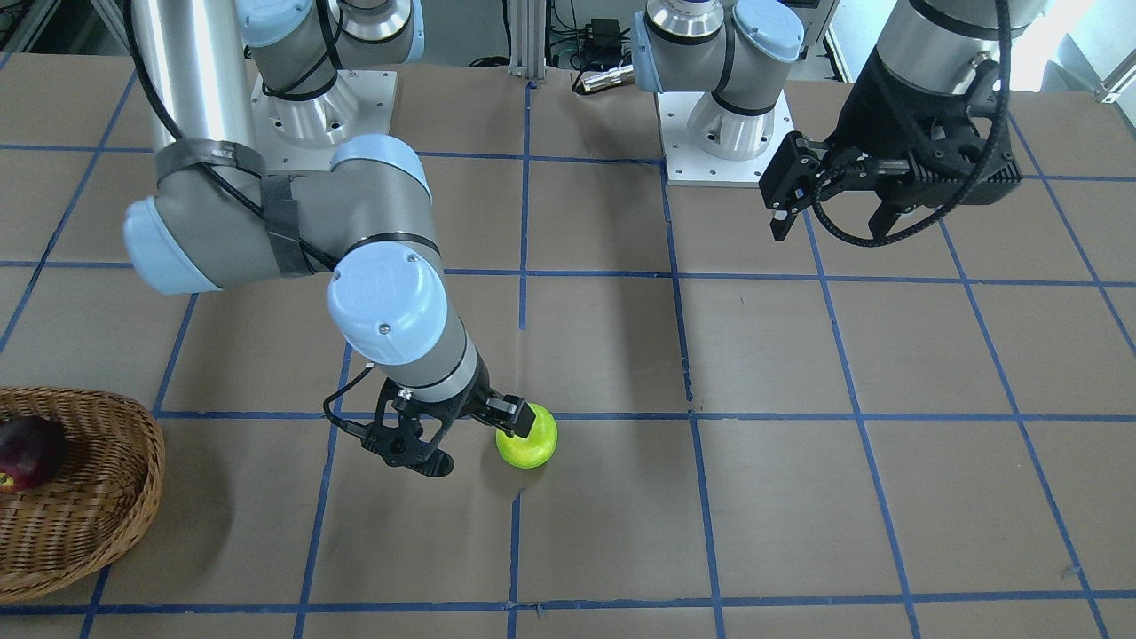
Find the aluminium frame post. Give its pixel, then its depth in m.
(527, 18), 1.090 m
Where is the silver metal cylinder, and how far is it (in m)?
(612, 76), 1.181 m
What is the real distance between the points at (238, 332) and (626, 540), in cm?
62.2
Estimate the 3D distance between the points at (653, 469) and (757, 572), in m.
0.176
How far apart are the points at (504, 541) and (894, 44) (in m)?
0.654
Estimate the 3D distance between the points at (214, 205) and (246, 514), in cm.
47.0
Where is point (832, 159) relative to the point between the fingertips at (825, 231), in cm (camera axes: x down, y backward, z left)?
-4.1, 8.9, 3.2
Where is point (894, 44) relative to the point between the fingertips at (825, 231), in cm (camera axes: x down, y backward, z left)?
-9.3, 16.4, 2.4
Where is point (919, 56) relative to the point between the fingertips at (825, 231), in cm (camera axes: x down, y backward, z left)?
-8.1, 17.3, 1.4
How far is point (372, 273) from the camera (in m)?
0.424
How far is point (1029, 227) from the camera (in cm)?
106.7
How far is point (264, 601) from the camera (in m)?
0.723
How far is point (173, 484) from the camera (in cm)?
78.6
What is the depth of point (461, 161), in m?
1.080
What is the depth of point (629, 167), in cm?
108.9
